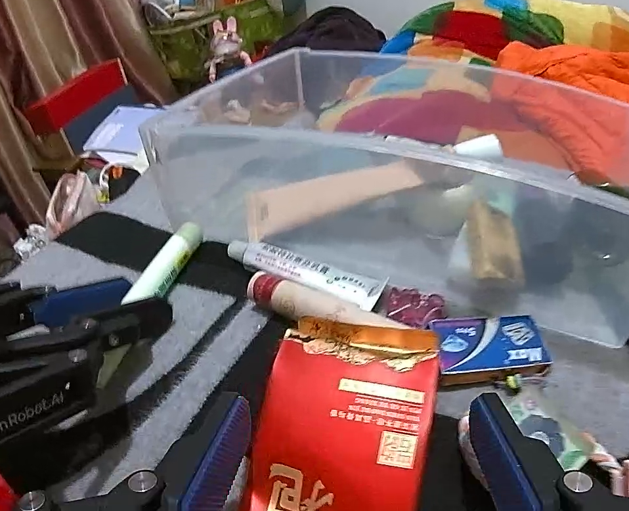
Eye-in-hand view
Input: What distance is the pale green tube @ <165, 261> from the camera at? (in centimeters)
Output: 20.4 cm
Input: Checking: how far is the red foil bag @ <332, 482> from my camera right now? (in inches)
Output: 4.1 in
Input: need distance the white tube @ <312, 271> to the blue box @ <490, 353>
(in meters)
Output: 0.087 m
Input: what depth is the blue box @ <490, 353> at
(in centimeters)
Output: 14.2 cm
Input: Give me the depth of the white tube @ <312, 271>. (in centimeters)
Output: 18.8 cm
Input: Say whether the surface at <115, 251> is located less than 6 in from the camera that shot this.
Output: no
